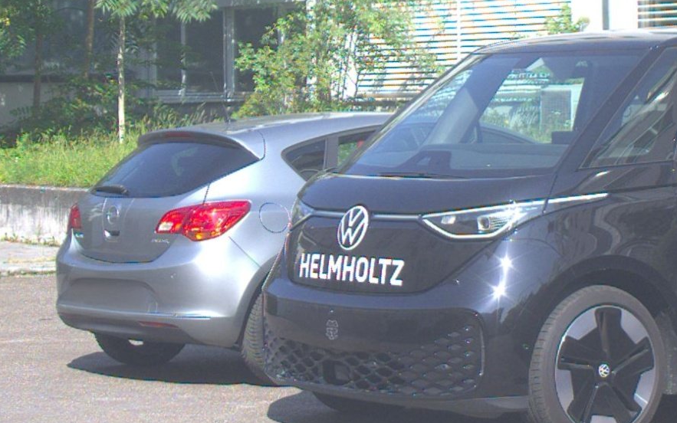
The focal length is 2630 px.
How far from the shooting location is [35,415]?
1307 cm

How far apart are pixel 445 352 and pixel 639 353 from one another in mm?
854

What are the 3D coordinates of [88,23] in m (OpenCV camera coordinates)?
(-2.92, -2.19, 30.65)

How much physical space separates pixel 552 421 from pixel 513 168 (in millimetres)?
1181

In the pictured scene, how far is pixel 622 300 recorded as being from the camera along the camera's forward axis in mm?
11616

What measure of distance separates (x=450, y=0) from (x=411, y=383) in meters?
17.8

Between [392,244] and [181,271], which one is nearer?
[392,244]

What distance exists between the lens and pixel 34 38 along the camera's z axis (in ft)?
96.3

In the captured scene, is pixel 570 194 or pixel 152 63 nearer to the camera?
pixel 570 194

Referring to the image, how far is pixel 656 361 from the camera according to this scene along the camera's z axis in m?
11.8

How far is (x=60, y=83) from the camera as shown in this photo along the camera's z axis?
35.3 m

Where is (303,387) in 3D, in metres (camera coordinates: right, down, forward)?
(-0.17, 0.82, 12.38)

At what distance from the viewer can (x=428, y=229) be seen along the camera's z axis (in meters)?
11.7

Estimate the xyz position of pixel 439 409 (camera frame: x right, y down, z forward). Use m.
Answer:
(0.44, 0.86, 11.55)

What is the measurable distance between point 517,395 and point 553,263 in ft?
1.93

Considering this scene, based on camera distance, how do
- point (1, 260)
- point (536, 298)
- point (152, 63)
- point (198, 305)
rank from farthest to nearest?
point (152, 63), point (1, 260), point (198, 305), point (536, 298)

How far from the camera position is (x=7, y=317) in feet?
63.5

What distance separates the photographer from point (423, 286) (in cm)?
1186

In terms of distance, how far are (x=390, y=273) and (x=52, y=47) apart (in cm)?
2436

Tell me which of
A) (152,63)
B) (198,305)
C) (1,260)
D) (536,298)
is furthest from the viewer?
(152,63)

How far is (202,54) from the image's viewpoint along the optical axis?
3135 cm

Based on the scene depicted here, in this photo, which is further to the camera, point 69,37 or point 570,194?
point 69,37

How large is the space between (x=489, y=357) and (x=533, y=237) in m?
0.58
